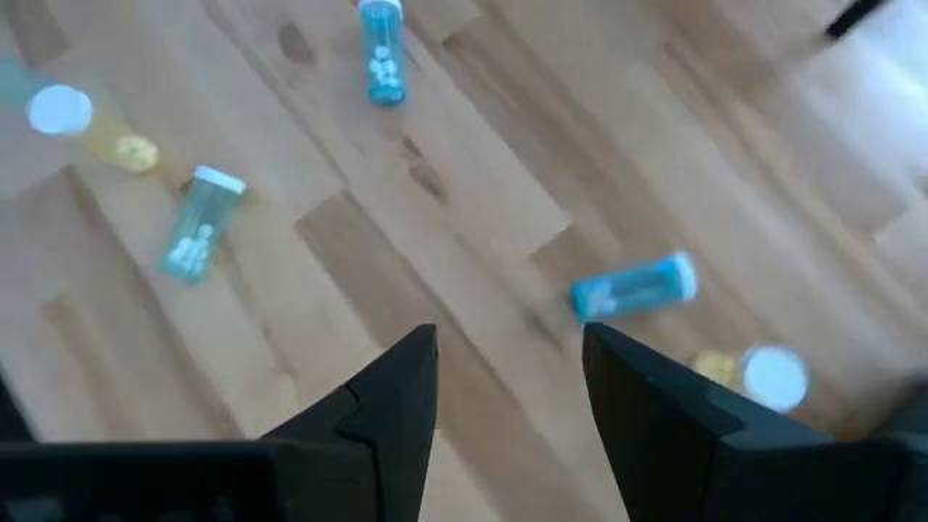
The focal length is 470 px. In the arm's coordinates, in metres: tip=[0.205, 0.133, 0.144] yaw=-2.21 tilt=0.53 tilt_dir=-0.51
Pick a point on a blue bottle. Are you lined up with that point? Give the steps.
Blue bottle: at (634, 289)
Going straight down, the gripper lands at: (514, 342)
Offset right in the picture ≈ 0.066 m
Offset up in the picture ≈ 0.029 m
Picture right, in the arm's axes = (cos(yaw), sin(yaw)) = (cos(-2.21), sin(-2.21)) = (-0.597, -0.803)
Picture up, in the arm's axes = (-sin(yaw), cos(yaw)) = (0.803, -0.597)
Move = offset right · picture right + offset up · picture up = 0.066 · (-0.597, -0.803) + 0.029 · (0.803, -0.597) = (-0.016, -0.070) m
Goal = tip + move = (0.205, 0.133) + (-0.016, -0.070) = (0.189, 0.063) m
Distance to move = √((-0.016)² + (-0.070)²) = 0.072 m
Lined up (within 0.02 m)? 0.072 ≥ 0.02, so no
